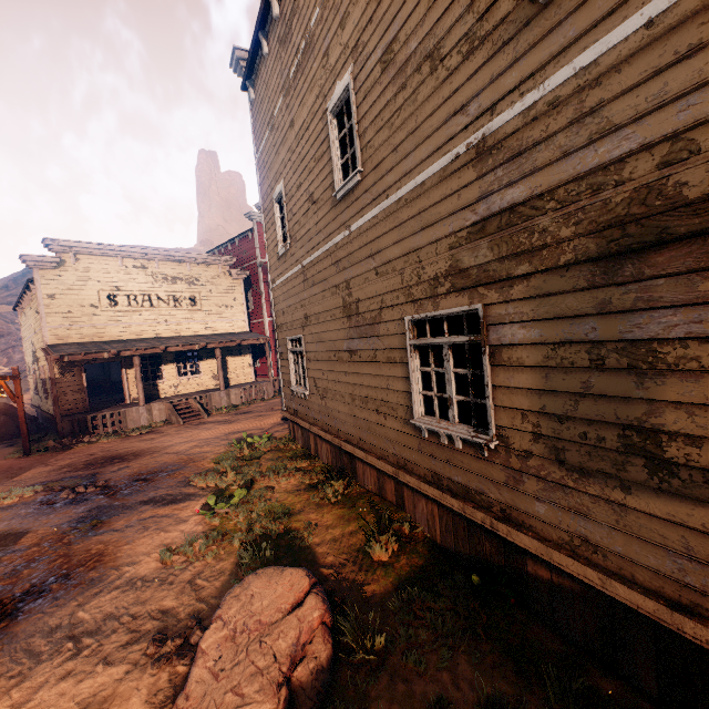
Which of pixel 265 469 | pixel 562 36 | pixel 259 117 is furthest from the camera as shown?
pixel 259 117

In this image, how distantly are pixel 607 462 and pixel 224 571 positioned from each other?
5.03 meters

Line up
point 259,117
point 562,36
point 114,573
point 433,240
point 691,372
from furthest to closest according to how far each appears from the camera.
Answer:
point 259,117
point 114,573
point 433,240
point 562,36
point 691,372

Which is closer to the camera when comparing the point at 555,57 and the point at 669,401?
the point at 669,401

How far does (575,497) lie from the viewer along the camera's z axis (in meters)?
3.10

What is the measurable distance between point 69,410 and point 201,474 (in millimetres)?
11586

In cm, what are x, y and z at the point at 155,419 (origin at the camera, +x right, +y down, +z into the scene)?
(-960, 313, 1711)

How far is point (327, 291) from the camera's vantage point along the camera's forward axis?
24.4 feet

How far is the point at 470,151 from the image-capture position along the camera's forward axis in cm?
368

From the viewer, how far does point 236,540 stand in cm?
574

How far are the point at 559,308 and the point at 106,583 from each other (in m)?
6.81

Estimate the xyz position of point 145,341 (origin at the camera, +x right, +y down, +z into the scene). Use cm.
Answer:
(-1038, -63, 1762)

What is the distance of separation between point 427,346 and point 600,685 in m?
3.66

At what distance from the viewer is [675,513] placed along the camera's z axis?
2.46 metres

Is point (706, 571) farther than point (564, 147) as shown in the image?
No

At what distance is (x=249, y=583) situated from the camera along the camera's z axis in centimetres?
409

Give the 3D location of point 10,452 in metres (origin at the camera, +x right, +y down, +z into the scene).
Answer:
(-13.72, 3.91, 14.14)

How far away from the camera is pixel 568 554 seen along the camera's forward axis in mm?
3145

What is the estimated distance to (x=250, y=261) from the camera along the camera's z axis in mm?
24547

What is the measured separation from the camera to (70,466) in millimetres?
11281

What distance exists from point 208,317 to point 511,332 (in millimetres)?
20499

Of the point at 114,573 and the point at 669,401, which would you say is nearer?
the point at 669,401

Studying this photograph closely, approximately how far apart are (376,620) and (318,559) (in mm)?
1460
